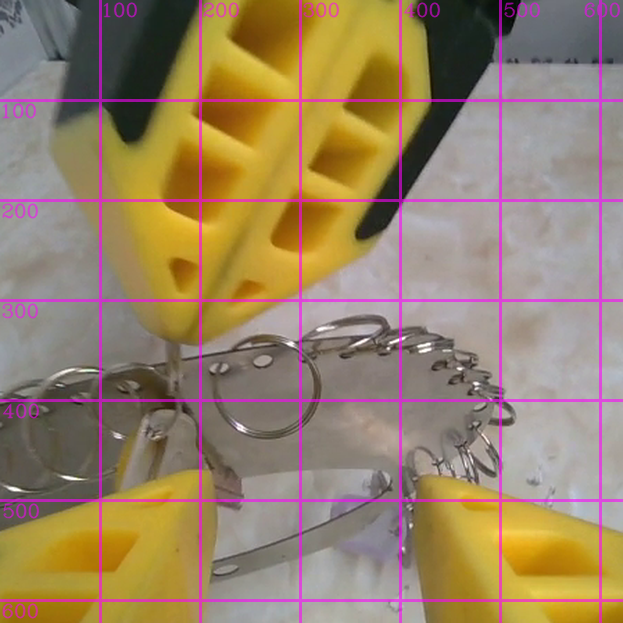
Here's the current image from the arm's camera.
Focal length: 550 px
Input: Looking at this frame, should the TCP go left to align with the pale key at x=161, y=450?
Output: Yes.
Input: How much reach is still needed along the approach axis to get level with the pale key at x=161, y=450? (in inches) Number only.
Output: 0.8
